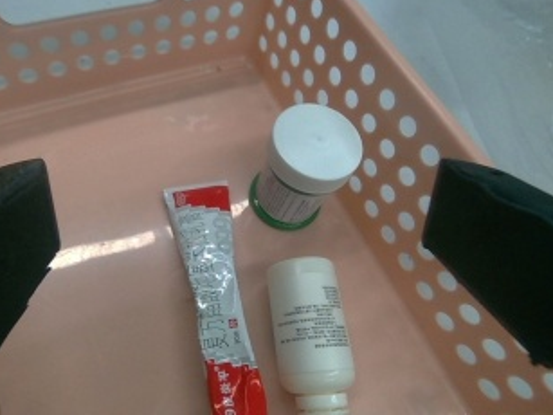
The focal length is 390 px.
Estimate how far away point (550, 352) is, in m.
0.06
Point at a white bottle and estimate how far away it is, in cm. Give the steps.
Position in the image: (312, 347)
Opposite edges: (276, 341), (346, 332)
Span in the image = sqrt((346 - 276)^2 + (341 - 332)^2) = 71 px
Physical span: about 2.8 cm
Distance from the camera = focal length * physical span / span in the image = 390 * 2.8 / 71 = 15.4 cm
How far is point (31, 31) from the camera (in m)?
0.18
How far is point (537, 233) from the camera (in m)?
0.06
